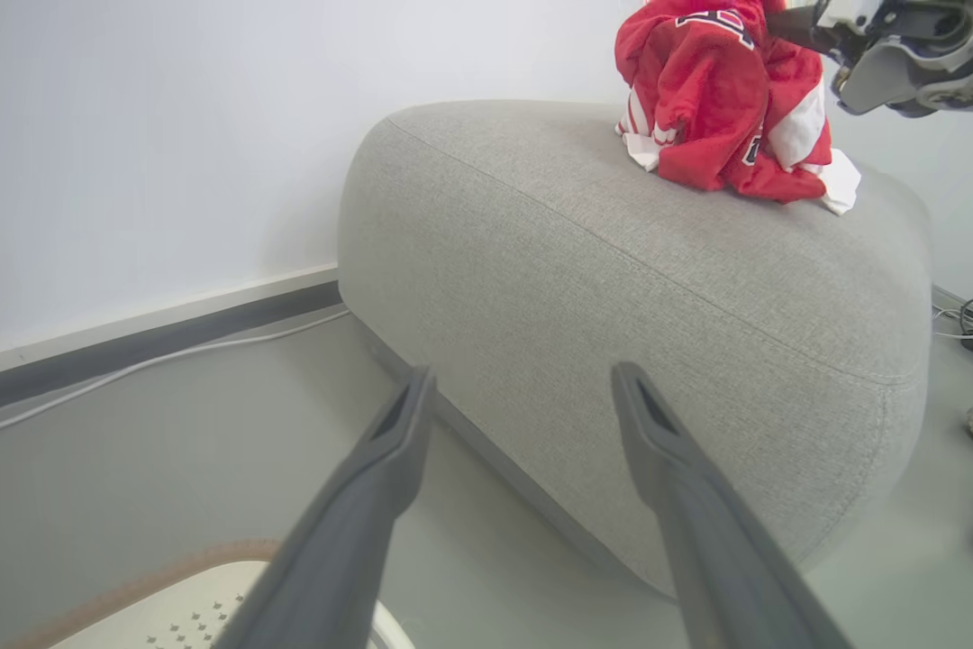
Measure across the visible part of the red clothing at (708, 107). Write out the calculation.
Physical span ≈ 16.6 cm
Endpoints: (626, 107), (824, 107)
Span in the image = 824 - 626 = 198 px
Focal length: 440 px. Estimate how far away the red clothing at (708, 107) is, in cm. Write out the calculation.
Depth = focal length × physical span / span in the image = 440 × 16.6 / 198 = 36.9 cm
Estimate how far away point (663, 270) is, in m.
0.303
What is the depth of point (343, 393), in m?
0.589
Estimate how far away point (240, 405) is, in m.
0.530
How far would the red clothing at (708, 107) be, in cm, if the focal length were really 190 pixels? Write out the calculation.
Depth = focal length × physical span / span in the image = 190 × 16.6 / 198 = 15.9 cm
